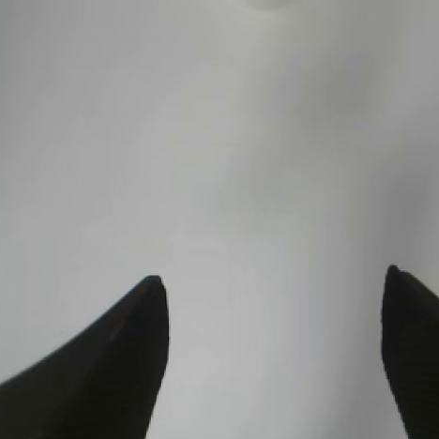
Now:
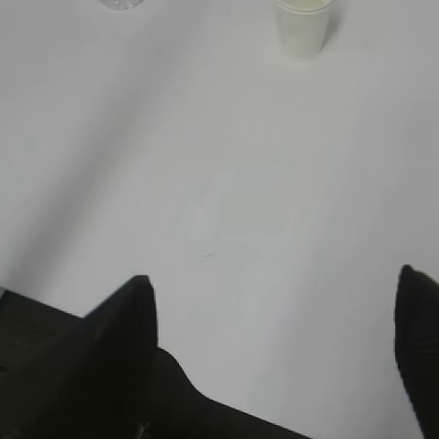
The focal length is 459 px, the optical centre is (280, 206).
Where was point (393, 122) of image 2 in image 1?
[407, 133]
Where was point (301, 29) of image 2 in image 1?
out of view
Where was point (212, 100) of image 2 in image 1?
[111, 77]
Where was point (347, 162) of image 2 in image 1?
[329, 206]
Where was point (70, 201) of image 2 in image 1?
out of view
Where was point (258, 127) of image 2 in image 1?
[190, 134]
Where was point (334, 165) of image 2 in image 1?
[308, 210]
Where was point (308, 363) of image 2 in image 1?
out of view
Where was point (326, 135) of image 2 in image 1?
[300, 154]
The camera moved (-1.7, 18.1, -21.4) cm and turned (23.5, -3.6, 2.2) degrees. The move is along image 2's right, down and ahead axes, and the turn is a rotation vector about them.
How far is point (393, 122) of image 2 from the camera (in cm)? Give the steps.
Match in image 1: (407, 133)
Lens distortion: small
Without the rotation = (407, 133) rotated by (-23.5, 3.6, -2.2) degrees = (442, 319)
Shift in y = 319 − 122 = 197 px
Pixels from centre = 319 − 206 = 113 px
Depth = (focal length × move down − pixels from centre × move ahead) / shift = (459 × 18.1 − 113 × (-21.4)) / 197 = (8307.9 − (-2418.2)) / 197 = 10726.1 / 197 = 54.4 cm
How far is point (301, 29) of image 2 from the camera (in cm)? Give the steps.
Match in image 1: out of view, so can't triangulate
Depth by eye ≈ 53.3 cm
